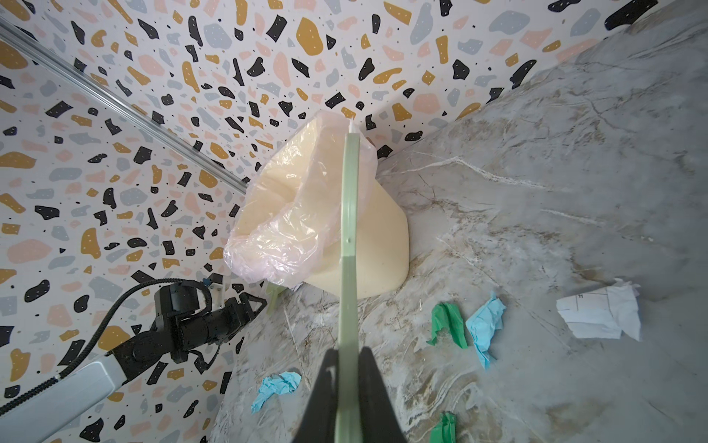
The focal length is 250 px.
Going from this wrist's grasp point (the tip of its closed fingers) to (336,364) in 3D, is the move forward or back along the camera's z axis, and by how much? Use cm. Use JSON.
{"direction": "back", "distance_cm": 1.8}

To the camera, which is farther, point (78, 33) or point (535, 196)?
point (78, 33)

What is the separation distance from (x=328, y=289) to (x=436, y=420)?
0.241 metres

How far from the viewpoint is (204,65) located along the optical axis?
2.028 ft

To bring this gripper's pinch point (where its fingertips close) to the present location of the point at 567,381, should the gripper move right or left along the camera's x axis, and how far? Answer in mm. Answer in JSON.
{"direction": "right", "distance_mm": 229}

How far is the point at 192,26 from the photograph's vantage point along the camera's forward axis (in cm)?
55.1

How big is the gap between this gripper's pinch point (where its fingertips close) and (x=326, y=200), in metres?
0.225

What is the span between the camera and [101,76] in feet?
2.263

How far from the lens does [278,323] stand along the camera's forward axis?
2.244 ft

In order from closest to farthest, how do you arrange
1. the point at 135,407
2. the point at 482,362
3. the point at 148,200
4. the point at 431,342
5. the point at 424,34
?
1. the point at 482,362
2. the point at 431,342
3. the point at 424,34
4. the point at 135,407
5. the point at 148,200

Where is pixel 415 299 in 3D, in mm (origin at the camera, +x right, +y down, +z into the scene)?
(114, 128, 428)

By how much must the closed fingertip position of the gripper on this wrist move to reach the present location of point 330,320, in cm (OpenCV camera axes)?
(-3.7, 15.7, 45.1)

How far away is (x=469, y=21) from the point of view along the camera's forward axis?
17.94 inches

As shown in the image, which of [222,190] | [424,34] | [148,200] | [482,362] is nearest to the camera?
[482,362]

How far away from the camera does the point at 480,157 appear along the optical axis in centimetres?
47.3

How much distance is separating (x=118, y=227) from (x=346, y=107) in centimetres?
70.4

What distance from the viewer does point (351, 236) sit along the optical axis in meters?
0.118

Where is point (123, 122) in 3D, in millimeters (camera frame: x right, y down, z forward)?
(-681, -275, 752)

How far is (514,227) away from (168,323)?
61.3 centimetres

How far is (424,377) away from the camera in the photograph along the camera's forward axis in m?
0.357

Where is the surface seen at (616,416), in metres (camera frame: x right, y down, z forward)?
(0.245, 0.167, 0.226)

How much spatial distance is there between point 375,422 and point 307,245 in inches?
9.33

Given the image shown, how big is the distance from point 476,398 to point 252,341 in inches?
24.90

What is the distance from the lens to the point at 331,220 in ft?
1.002

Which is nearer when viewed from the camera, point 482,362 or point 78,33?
point 482,362

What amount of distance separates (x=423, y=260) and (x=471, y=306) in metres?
0.116

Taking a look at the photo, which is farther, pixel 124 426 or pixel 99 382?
pixel 124 426
